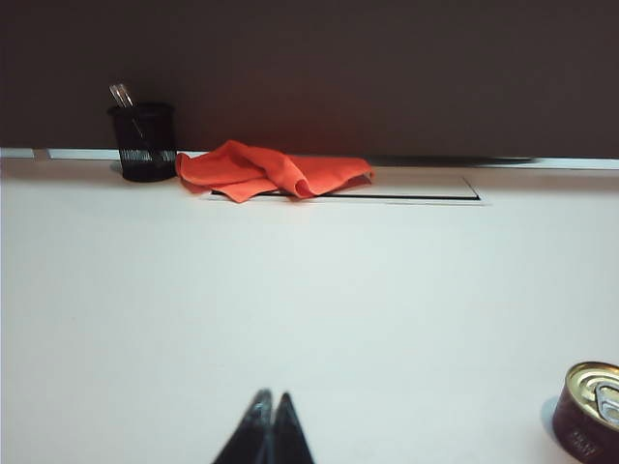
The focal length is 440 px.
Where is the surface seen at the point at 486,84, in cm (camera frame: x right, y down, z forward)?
(24.9, -21.9, 65.0)

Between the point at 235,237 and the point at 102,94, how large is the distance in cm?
36.8

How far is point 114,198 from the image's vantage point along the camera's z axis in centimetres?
60.4

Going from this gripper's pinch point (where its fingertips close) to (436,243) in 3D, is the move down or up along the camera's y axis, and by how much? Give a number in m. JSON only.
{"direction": "up", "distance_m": 0.027}

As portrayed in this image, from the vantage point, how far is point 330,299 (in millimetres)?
402

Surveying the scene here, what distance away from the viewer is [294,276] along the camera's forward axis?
0.43 metres

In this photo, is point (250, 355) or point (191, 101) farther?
point (191, 101)

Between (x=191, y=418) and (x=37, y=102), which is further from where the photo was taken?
(x=37, y=102)

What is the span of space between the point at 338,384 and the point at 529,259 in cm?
27.3

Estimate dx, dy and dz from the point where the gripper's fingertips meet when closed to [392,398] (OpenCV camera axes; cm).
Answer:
(6.0, 7.5, 20.6)

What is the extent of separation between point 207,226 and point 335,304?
213mm

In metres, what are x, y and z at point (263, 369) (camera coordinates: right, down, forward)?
(-0.040, 0.101, 0.324)

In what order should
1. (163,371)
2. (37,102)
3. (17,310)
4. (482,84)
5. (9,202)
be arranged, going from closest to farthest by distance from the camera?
(163,371)
(17,310)
(9,202)
(482,84)
(37,102)

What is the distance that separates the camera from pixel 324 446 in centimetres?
26.9

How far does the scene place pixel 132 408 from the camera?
11.52 inches

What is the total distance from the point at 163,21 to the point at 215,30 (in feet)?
0.24

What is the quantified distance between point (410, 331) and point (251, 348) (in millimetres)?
130

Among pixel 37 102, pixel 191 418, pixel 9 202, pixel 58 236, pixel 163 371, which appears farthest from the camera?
pixel 37 102

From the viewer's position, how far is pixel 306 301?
0.40m

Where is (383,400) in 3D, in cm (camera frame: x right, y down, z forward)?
(4.5, 11.4, 30.0)

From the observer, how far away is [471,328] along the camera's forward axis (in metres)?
0.37

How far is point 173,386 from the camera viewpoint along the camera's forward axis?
1.017 ft

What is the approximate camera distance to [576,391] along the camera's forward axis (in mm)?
258

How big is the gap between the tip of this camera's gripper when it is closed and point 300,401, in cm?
21.8

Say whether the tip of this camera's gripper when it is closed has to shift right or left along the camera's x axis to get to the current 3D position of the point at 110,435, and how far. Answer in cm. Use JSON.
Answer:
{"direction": "left", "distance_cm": 11.9}

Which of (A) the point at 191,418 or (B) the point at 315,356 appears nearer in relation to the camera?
(A) the point at 191,418

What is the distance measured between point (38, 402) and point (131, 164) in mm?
433
